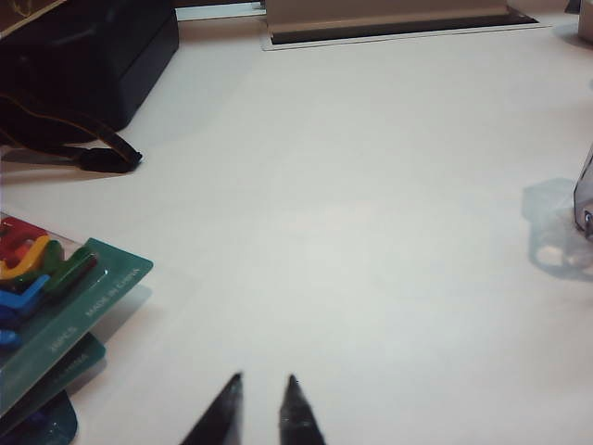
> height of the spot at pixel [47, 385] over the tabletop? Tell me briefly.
It's 0.6 inches up.
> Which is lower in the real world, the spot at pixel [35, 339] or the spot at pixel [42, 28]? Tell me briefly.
It's the spot at pixel [35, 339].
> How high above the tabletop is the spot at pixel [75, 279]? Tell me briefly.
It's 1.3 inches up.
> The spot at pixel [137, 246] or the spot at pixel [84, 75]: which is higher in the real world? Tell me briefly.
The spot at pixel [84, 75] is higher.
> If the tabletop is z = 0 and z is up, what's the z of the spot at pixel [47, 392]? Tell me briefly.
Its height is 0.6 inches.
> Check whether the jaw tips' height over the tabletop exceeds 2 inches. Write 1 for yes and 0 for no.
1
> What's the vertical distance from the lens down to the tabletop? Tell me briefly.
It's 7.6 inches up.
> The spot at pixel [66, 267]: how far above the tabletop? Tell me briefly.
Its height is 1.6 inches.
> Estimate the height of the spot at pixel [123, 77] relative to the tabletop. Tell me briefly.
Its height is 1.7 inches.
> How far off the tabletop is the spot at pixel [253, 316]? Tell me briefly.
It's 0.0 inches up.
